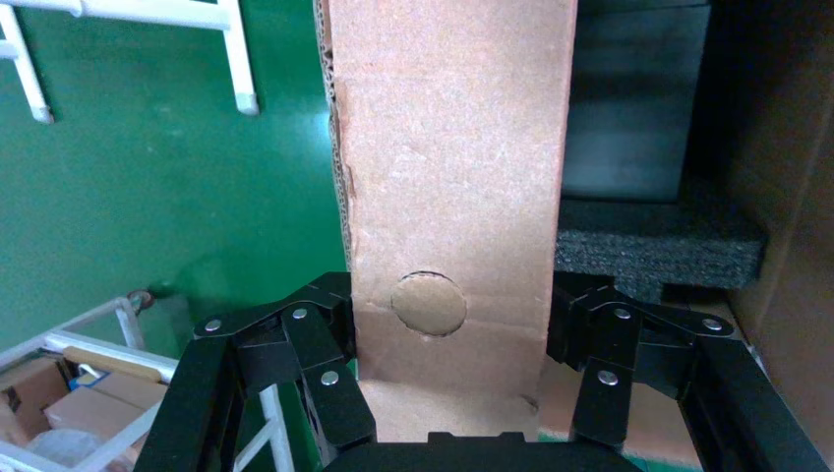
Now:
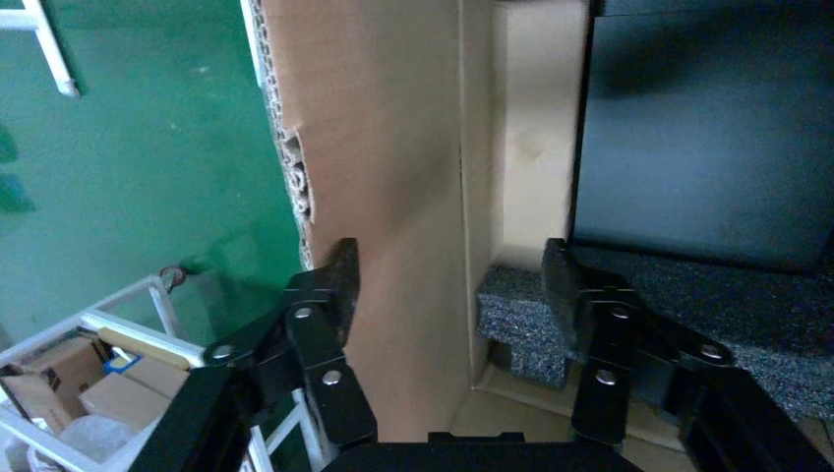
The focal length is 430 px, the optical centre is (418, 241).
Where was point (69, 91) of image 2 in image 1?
[43, 118]
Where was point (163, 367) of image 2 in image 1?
[133, 380]
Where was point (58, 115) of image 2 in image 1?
[28, 140]
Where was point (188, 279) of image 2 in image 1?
[156, 302]
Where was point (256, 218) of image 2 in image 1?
[228, 237]
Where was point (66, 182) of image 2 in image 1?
[28, 209]
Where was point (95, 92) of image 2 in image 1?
[69, 120]
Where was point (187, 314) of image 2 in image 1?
[155, 336]
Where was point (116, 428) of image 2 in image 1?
[85, 438]
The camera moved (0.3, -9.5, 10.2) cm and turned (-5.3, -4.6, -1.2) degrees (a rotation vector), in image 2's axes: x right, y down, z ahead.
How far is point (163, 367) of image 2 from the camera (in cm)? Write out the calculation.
Same point in image 1: (133, 380)
Lens distortion: small
Corrected for the turn = (133, 380) rotated by (5.3, 4.6, 1.2) degrees = (184, 327)
Shift in y = 327 − 367 = -40 px
Pixels from centre = 327 − 241 = 86 px
Depth = (focal length × move down − pixels from centre × move ahead) ÷ shift = (430 × (-9.5) − 86 × 10.2) ÷ (-40) = (-4085 − 877.2) ÷ (-40) = -4962.2 ÷ (-40) = 124.1 cm
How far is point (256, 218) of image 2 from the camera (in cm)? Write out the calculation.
Same point in image 1: (228, 237)
Lens distortion: small
Corrected for the turn = (228, 237) rotated by (5.3, 4.6, 1.2) degrees = (268, 194)
Shift in y = 194 − 218 = -24 px
Pixels from centre = 194 − 241 = -47 px
Depth = (focal length × move down − pixels from centre × move ahead) ÷ shift = (430 × (-9.5) − (-47) × 10.2) ÷ (-24) = (-4085 − (-479.4)) ÷ (-24) = -3605.6 ÷ (-24) = 150.2 cm
